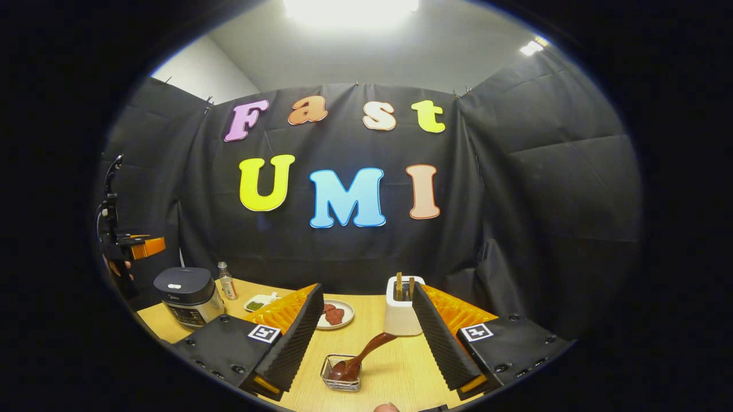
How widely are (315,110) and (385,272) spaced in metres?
1.110

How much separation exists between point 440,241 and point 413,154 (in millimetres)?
558

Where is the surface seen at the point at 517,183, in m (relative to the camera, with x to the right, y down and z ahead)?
(0.672, -0.131, 0.611)

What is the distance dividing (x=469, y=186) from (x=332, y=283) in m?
0.939

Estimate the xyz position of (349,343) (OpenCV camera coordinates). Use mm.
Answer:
(-56, 444, 392)

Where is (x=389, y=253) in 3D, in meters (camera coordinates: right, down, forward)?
(0.107, 0.253, 0.898)

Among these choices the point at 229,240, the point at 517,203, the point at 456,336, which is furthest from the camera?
the point at 229,240

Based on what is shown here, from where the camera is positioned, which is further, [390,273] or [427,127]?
[427,127]

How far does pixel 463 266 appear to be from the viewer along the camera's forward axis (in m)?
0.868

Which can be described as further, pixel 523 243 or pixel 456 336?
pixel 523 243

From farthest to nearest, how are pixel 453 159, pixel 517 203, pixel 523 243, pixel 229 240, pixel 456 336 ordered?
pixel 453 159
pixel 229 240
pixel 517 203
pixel 523 243
pixel 456 336

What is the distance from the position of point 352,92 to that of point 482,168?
37.57 inches

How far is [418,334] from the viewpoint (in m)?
0.416

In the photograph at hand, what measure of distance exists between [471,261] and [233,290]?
1194 mm

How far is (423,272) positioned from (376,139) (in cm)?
85.7

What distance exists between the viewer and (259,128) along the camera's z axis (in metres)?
0.860

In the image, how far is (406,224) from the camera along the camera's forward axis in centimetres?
91.2

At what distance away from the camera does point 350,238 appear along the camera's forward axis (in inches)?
34.79

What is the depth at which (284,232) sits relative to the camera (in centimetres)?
84.5

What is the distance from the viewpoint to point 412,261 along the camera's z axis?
2.972 ft

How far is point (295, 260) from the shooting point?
845 mm

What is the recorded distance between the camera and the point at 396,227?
2.975 feet

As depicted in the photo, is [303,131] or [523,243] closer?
[523,243]
